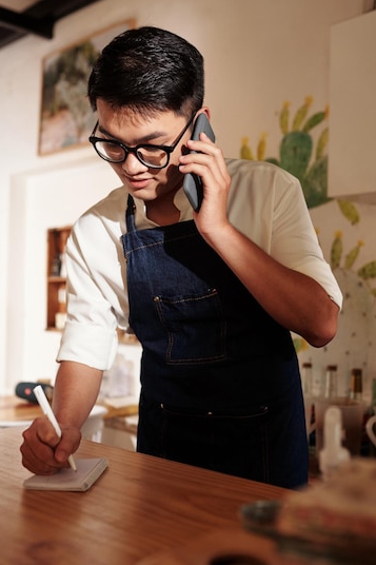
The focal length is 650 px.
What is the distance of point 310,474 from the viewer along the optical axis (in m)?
2.61

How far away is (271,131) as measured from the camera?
10.7 feet

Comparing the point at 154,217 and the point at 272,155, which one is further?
the point at 272,155

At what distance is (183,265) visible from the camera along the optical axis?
1.63 m

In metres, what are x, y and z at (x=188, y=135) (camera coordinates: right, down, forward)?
(0.00, -0.34, 1.50)

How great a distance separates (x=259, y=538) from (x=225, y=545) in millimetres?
34

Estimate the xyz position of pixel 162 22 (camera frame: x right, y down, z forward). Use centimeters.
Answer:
(-15, -155, 388)

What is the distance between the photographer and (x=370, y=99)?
2581 millimetres

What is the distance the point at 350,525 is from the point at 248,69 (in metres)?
3.18

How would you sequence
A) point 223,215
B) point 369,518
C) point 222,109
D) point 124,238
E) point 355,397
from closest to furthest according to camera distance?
point 369,518
point 223,215
point 124,238
point 355,397
point 222,109

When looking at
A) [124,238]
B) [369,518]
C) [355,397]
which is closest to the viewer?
[369,518]

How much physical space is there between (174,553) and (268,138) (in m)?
2.88

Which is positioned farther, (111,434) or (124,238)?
(111,434)

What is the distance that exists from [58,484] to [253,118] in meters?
2.57

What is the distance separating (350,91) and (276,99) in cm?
64

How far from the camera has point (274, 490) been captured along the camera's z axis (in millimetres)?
1110

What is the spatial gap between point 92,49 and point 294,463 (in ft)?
11.6

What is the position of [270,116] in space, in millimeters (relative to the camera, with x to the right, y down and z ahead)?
(412, -833, 3270)

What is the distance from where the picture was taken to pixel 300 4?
3.15 meters

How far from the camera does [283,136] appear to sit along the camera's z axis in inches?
126

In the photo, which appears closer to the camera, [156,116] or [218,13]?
[156,116]

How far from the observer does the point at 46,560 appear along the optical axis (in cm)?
84

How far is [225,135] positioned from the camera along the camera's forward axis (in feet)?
11.5
